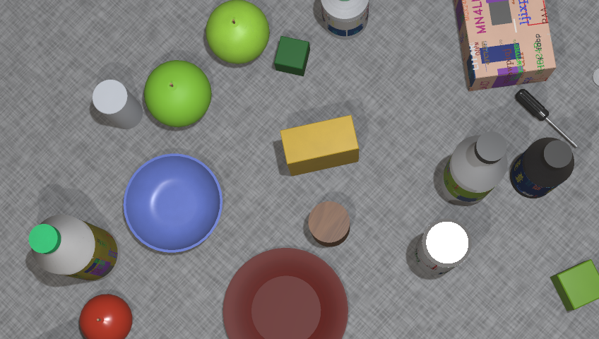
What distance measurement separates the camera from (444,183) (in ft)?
3.851

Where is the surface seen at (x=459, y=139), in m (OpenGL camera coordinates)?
(0.196, 0.037, -1.221)

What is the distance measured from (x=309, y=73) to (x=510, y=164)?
271 millimetres

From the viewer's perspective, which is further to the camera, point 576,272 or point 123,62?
point 123,62

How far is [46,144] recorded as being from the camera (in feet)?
4.092

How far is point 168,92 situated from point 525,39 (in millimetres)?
425

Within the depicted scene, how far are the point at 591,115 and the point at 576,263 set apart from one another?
0.182 m

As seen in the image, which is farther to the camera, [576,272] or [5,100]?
[5,100]

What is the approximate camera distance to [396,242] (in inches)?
47.42

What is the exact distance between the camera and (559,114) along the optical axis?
1220 millimetres

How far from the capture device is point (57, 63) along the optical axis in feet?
4.146

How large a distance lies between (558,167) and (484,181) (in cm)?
8.0

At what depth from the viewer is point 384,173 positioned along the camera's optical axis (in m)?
1.219

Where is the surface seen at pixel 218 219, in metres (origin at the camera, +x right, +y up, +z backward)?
(-0.097, -0.060, -1.187)

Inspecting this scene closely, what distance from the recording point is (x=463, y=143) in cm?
107.1

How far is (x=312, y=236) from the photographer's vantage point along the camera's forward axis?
1211 millimetres

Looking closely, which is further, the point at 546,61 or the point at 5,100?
the point at 5,100
